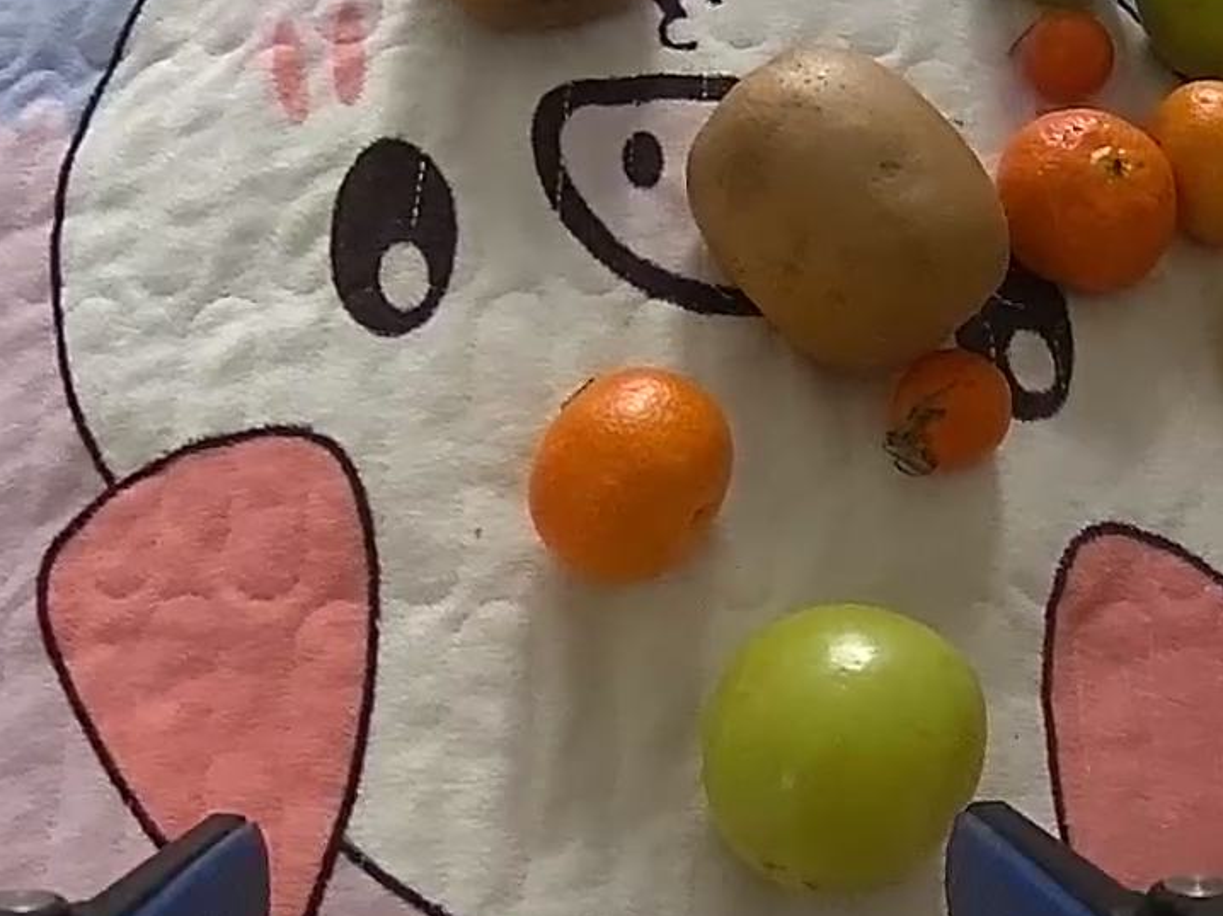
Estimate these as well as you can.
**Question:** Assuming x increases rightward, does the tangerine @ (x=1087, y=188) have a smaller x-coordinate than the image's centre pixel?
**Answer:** no

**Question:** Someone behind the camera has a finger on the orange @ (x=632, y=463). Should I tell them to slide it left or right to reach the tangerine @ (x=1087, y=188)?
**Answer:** right

